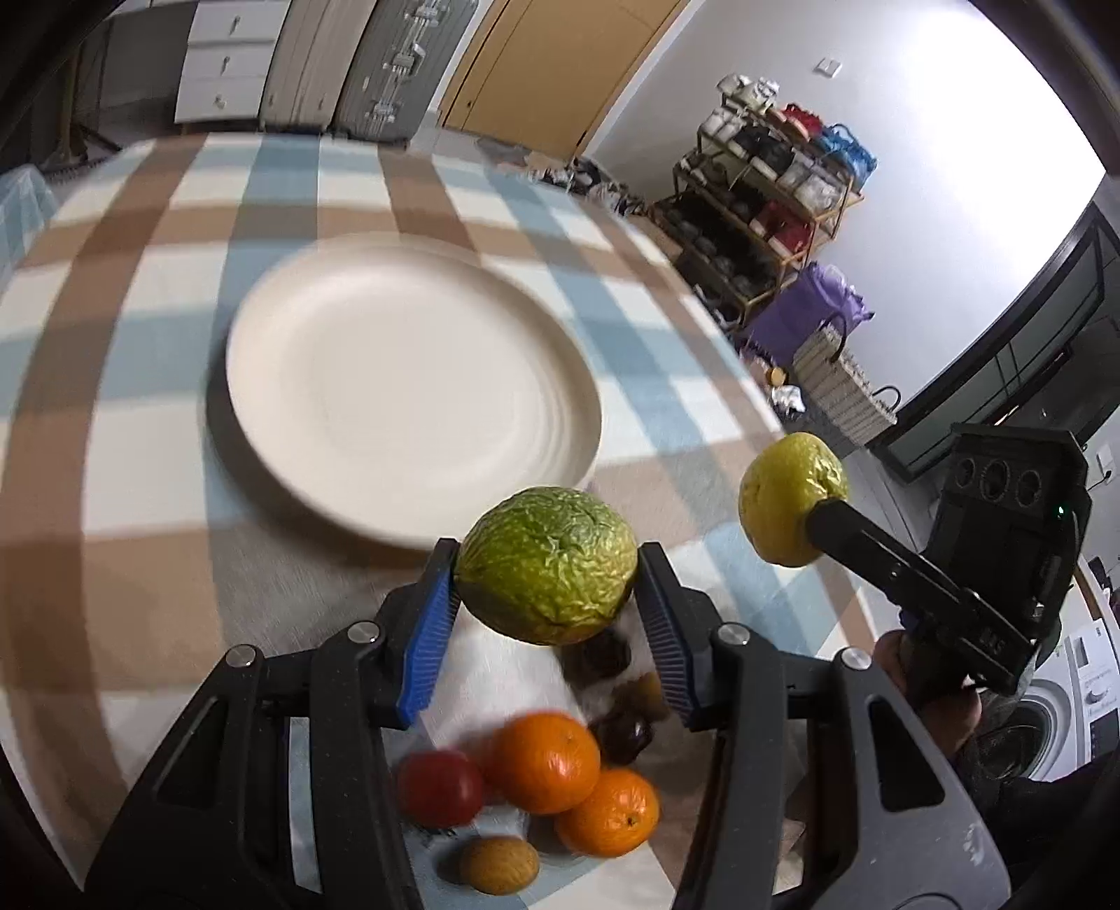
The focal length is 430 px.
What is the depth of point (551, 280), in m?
0.353
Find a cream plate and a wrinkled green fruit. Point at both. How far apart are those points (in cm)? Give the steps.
Cream plate: pixel (402, 386), depth ~ 21.4 cm
Wrinkled green fruit: pixel (546, 567), depth ~ 9.9 cm
Gap in the image plane ~ 9.4 cm
Depth gap = 21.4 - 9.9 = 11.5 cm
Distance = sqrt(gap in the image plane**2 + depth gap**2) = sqrt(9.4**2 + 11.5**2) = 14.9 cm
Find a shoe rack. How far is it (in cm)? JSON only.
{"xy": [779, 269], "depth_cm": 134.1}
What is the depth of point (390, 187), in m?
0.330
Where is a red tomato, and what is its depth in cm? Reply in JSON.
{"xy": [437, 785], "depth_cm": 10.1}
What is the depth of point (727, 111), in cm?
126.2
